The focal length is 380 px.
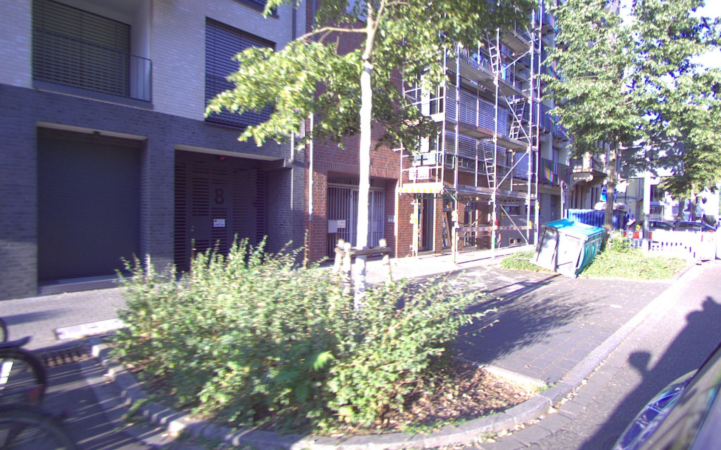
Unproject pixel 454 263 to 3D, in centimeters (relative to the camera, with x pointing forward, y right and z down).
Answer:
(1156, 287, 114)

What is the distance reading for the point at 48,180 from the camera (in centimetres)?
684

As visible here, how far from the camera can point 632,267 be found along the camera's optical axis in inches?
398

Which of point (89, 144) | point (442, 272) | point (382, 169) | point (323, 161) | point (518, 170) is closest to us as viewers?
point (89, 144)

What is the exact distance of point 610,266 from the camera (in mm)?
10170

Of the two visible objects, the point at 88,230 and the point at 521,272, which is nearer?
the point at 88,230

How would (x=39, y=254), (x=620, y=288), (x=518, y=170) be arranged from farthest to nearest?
(x=518, y=170) > (x=620, y=288) > (x=39, y=254)

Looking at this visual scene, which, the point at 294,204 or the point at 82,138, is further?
the point at 294,204

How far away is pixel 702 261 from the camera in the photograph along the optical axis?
44.8ft

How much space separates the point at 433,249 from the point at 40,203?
1168 centimetres

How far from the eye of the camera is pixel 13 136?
6.04 metres

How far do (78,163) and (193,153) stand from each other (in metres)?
2.49

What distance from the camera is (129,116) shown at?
283 inches

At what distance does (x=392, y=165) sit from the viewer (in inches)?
496

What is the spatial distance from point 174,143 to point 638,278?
11469 millimetres

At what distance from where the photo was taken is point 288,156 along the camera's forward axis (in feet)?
31.9

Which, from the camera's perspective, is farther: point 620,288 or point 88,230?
point 620,288

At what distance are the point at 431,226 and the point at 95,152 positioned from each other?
1095 cm

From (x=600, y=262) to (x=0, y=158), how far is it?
13.4 metres

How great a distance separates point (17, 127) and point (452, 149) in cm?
1132

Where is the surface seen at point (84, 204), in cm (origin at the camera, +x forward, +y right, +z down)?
(726, -539, -38)

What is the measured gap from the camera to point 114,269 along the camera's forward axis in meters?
7.63

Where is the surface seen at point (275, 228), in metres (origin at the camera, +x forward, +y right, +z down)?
(10.56, -2.41, 0.08)
